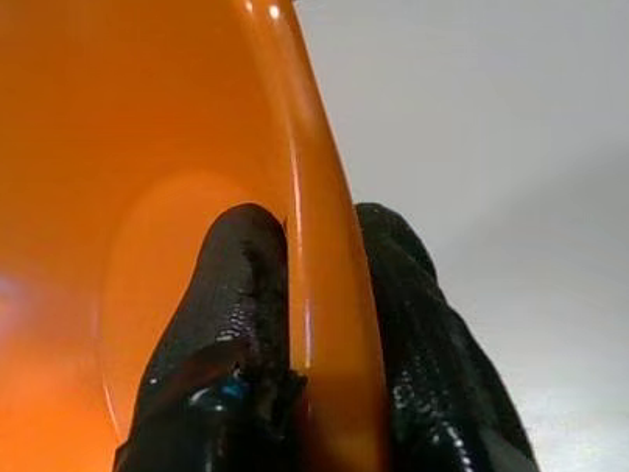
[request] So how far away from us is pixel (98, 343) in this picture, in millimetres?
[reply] 180 millimetres.
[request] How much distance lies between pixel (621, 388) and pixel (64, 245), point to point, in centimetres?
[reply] 19.0 centimetres.
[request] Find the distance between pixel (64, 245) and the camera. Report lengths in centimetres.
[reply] 17.6 centimetres.
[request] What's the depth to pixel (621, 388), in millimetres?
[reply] 233 millimetres.
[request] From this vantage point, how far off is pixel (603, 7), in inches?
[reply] 15.4 inches.
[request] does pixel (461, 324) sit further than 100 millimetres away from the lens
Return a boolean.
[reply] False
